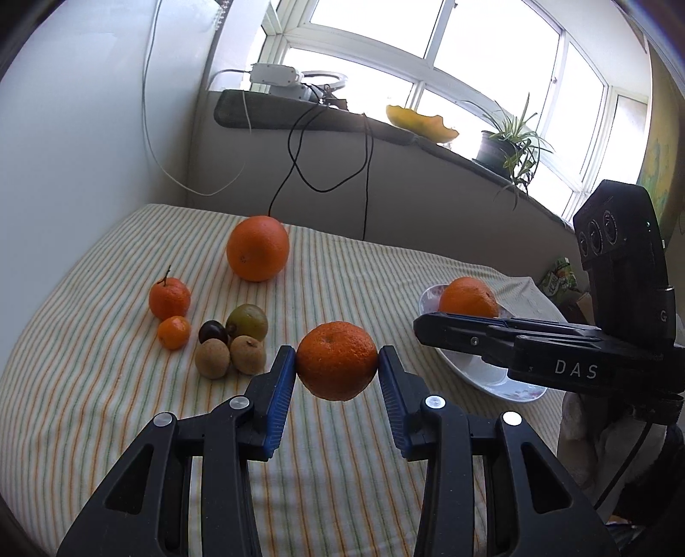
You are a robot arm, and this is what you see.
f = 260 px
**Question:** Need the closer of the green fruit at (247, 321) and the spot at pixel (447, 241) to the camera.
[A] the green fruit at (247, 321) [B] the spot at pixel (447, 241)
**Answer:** A

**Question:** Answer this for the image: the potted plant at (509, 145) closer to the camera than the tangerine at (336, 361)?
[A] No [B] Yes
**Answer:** A

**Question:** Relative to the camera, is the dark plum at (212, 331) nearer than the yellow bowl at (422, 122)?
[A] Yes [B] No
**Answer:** A

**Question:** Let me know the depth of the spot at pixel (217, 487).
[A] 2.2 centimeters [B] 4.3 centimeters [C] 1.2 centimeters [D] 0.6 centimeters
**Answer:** B

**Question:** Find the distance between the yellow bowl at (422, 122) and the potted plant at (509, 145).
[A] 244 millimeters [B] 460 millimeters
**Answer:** A

